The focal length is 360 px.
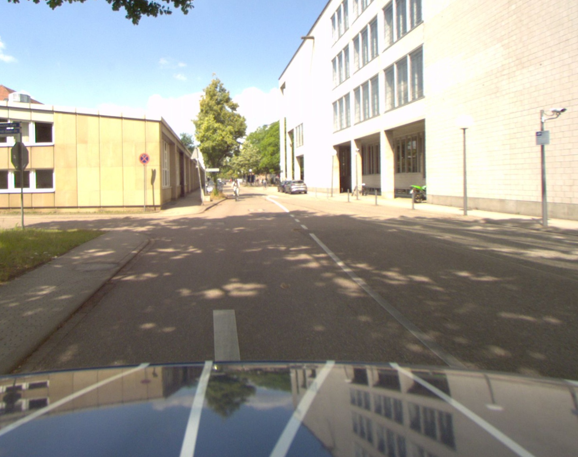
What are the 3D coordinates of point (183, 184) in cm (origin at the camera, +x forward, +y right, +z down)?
(3273, -1003, -409)

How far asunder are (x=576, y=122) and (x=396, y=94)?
11930mm

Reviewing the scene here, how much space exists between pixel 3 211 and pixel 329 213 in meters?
16.9

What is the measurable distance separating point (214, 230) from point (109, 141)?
9.59m

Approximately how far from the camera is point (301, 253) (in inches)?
334

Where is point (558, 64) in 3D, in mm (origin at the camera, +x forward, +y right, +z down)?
(13943, 8876, -5650)

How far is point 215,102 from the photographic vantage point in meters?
31.2

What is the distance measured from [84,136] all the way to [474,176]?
62.2 ft

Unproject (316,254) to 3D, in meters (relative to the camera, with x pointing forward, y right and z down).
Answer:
(8.46, 0.52, 0.53)

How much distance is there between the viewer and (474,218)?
52.4ft

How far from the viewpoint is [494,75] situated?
16.6 meters

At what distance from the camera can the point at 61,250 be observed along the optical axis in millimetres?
7812

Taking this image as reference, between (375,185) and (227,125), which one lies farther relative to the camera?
(375,185)

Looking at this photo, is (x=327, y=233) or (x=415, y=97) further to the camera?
(x=415, y=97)

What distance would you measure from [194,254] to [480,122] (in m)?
15.0

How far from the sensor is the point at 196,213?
58.5 feet

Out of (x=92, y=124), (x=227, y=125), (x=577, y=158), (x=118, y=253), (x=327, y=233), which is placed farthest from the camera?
(x=227, y=125)

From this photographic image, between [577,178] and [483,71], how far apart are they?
6.14m

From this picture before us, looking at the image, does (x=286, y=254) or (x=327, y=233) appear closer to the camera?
(x=286, y=254)

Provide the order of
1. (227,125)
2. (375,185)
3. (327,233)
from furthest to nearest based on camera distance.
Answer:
1. (375,185)
2. (227,125)
3. (327,233)

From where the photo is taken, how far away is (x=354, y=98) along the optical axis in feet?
101

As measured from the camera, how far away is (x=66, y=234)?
34.5 ft

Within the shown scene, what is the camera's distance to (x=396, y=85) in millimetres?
24120
